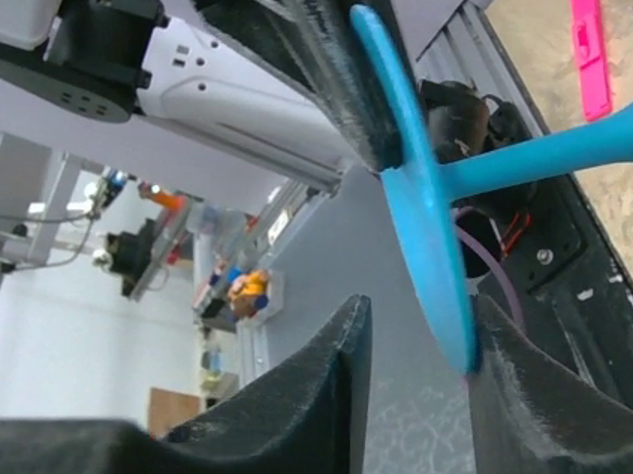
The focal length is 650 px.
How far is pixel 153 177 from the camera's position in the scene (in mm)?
1122

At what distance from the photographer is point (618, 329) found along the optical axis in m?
0.449

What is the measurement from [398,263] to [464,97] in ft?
0.871

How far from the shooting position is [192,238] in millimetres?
1500

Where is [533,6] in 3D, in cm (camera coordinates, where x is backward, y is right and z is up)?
(-65.3, 22.7, 24.2)

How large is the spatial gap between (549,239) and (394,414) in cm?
24.3

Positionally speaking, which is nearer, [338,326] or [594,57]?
[338,326]

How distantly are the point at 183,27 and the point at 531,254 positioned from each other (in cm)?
32.9

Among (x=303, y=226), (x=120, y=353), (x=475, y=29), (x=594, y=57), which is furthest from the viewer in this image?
(x=120, y=353)

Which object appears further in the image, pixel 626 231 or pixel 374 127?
pixel 626 231

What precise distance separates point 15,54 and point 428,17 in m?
0.484

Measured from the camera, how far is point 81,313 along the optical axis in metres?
2.940

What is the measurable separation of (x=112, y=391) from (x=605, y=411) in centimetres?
294.5

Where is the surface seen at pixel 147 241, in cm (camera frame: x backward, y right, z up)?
(-173.9, -41.8, -1.2)

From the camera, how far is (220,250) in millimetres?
1302

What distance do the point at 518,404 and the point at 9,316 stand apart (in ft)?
9.888

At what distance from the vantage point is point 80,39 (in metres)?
0.466

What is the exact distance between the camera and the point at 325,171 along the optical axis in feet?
2.917

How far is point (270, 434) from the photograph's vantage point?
7.2 cm

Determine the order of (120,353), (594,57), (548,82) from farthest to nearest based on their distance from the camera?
(120,353) > (548,82) > (594,57)

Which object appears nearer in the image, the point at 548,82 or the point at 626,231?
the point at 626,231

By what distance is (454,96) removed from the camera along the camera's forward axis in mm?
493

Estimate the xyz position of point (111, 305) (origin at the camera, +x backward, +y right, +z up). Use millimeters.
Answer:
(-3023, -877, -302)
